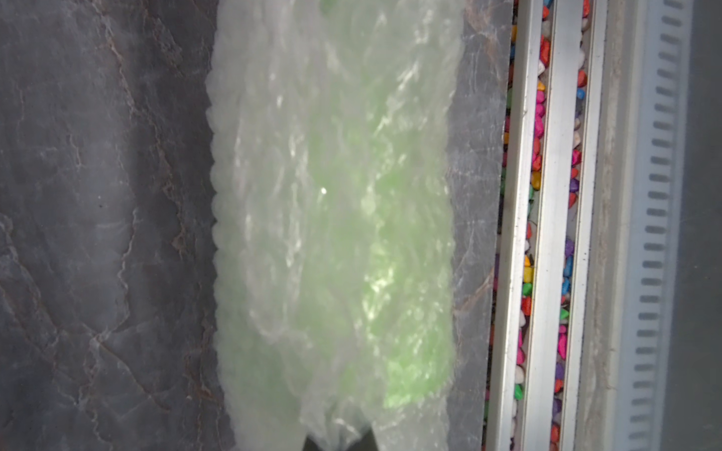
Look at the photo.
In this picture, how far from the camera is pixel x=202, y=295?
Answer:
approximately 0.154 m
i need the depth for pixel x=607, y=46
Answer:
approximately 0.231 m
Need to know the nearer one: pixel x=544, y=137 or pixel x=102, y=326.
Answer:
pixel x=102, y=326
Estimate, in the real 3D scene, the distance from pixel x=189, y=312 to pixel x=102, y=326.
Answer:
approximately 0.038 m
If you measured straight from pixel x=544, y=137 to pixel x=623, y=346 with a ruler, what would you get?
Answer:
approximately 0.140 m
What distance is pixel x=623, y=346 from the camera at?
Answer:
approximately 0.235 m
